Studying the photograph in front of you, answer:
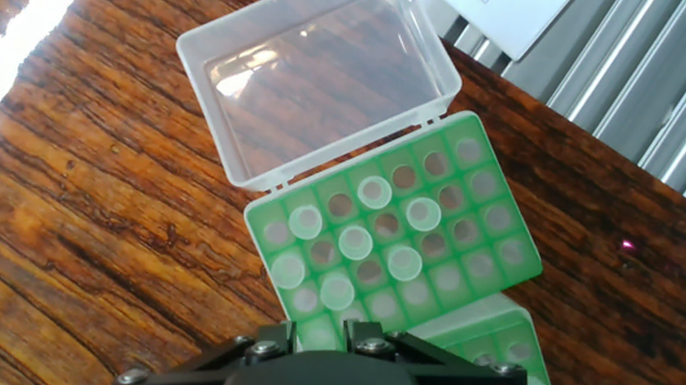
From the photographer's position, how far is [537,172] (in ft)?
1.34

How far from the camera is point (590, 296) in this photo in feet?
1.36

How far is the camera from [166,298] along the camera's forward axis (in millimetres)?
407

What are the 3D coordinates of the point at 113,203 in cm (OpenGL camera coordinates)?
(-16.3, -0.8, -40.3)

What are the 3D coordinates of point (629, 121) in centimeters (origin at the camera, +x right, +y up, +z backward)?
(20.3, 5.0, -40.9)

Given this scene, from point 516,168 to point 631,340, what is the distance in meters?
0.15

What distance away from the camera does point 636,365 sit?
41.7 centimetres

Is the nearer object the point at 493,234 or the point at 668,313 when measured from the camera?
the point at 493,234

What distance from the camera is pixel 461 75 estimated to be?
1.324 ft

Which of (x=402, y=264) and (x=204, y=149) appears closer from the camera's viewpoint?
(x=402, y=264)

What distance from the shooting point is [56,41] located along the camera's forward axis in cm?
39.7

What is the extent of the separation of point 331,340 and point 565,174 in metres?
0.23

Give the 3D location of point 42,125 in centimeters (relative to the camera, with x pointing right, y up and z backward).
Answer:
(-21.3, 4.7, -40.0)

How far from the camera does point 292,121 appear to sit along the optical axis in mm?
392

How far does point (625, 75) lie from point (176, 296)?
0.35m

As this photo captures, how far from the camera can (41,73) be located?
1.305ft

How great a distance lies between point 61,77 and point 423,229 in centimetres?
29.2

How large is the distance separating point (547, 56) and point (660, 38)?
81 mm

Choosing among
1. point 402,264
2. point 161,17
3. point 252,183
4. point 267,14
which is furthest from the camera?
point 161,17

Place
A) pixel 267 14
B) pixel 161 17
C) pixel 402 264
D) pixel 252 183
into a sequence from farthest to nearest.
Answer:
pixel 161 17 > pixel 267 14 > pixel 252 183 > pixel 402 264

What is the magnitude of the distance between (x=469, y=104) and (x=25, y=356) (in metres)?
0.36

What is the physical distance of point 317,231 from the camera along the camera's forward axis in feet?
0.86

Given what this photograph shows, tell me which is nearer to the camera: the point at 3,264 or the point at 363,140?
the point at 363,140
